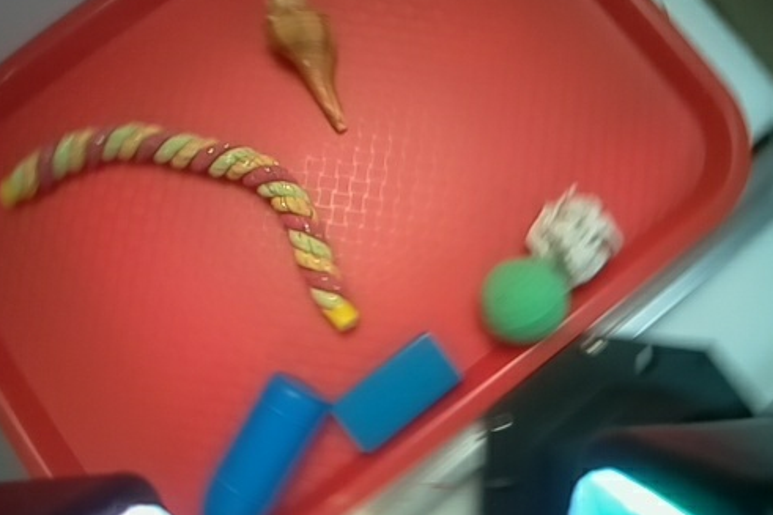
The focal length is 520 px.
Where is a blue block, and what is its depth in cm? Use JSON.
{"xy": [417, 377], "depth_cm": 25.4}
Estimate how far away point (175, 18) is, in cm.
28.8
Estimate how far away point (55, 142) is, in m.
0.278
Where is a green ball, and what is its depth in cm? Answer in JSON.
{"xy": [526, 298], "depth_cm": 24.5}
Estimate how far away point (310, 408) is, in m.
0.240
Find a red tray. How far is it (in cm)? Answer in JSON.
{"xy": [120, 314], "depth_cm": 27.2}
